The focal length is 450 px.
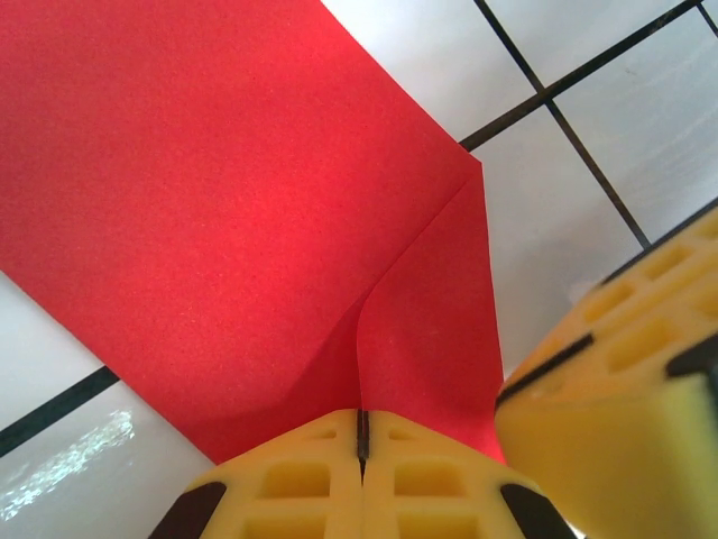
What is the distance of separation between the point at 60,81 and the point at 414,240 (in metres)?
0.085

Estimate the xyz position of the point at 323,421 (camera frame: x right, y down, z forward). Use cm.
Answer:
(-0.6, 2.8, 8.4)

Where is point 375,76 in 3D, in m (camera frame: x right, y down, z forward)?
(0.005, -0.052, 0.117)

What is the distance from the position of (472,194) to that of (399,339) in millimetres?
45

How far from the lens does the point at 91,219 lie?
0.089m

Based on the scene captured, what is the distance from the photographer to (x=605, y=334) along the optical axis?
7.2 cm

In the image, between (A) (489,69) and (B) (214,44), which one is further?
(A) (489,69)

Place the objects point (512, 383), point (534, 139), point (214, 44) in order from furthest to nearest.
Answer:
point (534, 139), point (214, 44), point (512, 383)

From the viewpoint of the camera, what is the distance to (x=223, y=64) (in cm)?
10.5

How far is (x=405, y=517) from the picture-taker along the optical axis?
0.191 feet

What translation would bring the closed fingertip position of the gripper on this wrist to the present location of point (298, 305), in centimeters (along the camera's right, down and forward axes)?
(-1.4, -2.7, 0.5)

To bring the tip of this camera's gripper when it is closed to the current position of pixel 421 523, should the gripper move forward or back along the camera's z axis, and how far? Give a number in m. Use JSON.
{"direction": "back", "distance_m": 0.035}

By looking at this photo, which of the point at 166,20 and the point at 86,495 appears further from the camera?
the point at 166,20

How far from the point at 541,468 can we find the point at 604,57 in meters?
0.142

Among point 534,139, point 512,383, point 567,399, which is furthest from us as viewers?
point 534,139

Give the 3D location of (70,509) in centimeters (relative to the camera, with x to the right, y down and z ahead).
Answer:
(-5.1, 4.2, 7.9)

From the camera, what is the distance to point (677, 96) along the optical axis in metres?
0.159

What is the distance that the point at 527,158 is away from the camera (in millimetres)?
130

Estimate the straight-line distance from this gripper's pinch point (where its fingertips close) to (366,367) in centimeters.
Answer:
1.4

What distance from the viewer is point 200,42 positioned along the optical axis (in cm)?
10.4

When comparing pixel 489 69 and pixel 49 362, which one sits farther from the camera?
pixel 489 69

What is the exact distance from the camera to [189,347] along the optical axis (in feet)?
0.295

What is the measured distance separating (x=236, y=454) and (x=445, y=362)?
5.1cm

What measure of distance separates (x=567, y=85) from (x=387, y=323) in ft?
0.332

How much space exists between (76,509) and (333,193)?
81 millimetres

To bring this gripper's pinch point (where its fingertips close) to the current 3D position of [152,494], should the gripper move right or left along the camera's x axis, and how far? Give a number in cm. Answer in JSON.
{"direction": "left", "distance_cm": 4.0}

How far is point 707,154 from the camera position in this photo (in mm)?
157
